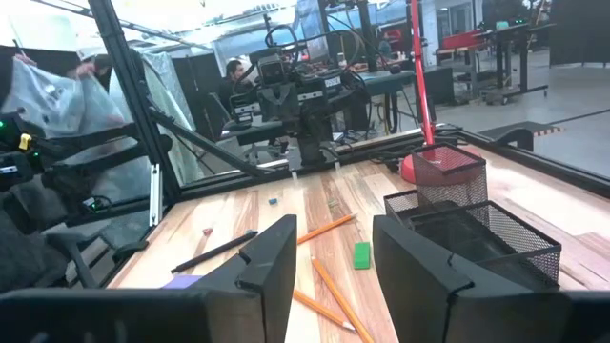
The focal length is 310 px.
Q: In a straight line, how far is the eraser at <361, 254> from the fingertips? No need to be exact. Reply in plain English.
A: The distance from the fingertips to the eraser at <361, 254> is 0.32m.
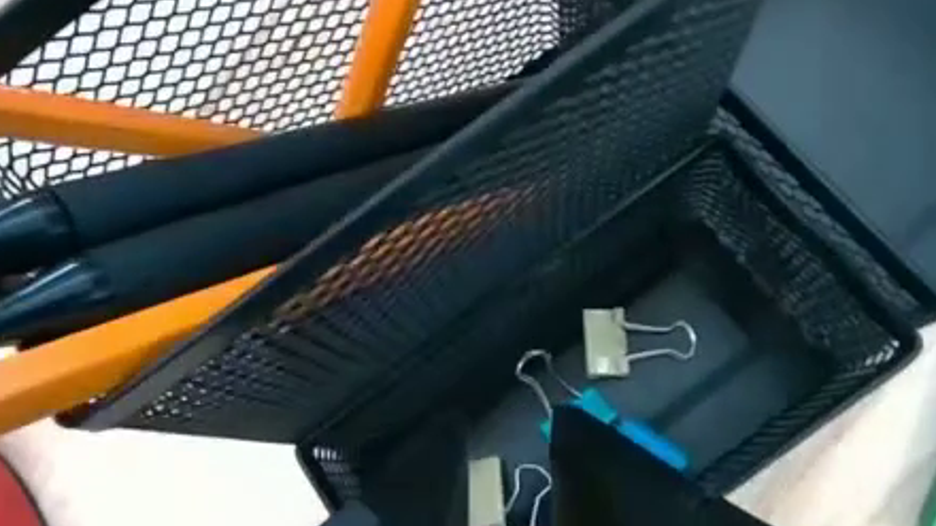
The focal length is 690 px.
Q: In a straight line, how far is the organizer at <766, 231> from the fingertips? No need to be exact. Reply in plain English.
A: The distance from the fingertips to the organizer at <766, 231> is 0.07m.
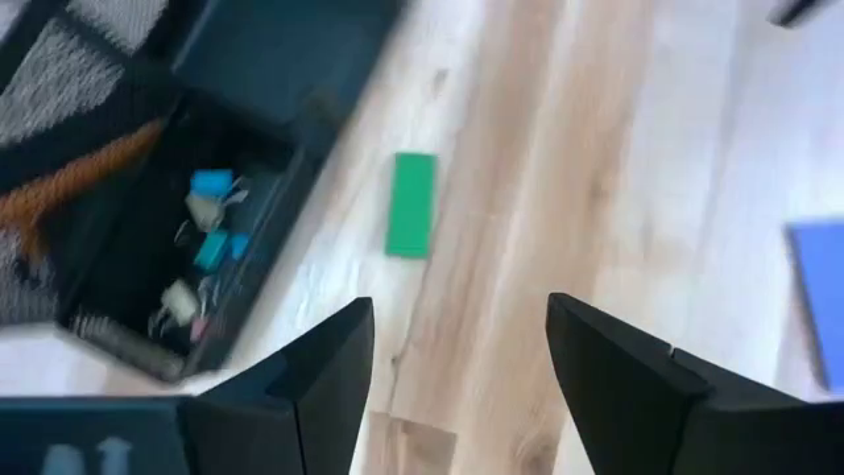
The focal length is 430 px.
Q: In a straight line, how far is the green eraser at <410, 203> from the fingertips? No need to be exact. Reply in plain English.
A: The distance from the fingertips to the green eraser at <410, 203> is 0.09m.
